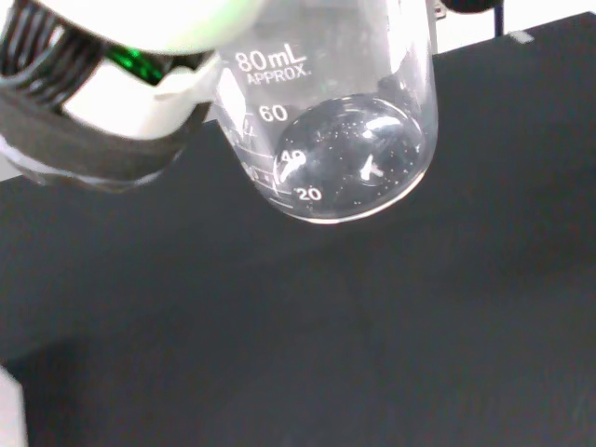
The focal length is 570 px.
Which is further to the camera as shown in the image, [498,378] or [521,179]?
[521,179]

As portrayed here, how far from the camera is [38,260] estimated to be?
2.192 ft

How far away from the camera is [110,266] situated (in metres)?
0.633

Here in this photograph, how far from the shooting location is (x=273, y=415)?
454 mm

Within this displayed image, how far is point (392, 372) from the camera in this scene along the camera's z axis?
0.461 meters

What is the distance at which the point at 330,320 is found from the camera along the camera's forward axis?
51.3cm

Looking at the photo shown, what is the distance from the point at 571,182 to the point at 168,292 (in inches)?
16.75

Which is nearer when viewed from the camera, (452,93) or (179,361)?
(179,361)

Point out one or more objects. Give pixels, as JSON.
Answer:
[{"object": "clear glass beaker", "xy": [345, 140]}]

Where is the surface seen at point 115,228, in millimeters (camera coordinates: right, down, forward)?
(-223, 5, 685)

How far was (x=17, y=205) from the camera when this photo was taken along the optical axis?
0.767m

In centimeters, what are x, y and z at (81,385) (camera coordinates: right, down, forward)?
(-19.7, 14.5, 51.7)

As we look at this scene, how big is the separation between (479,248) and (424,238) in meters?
0.053

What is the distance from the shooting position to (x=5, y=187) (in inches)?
31.87

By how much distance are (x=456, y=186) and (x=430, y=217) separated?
5.5 cm

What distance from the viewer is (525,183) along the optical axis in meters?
0.596

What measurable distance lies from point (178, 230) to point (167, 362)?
186 mm
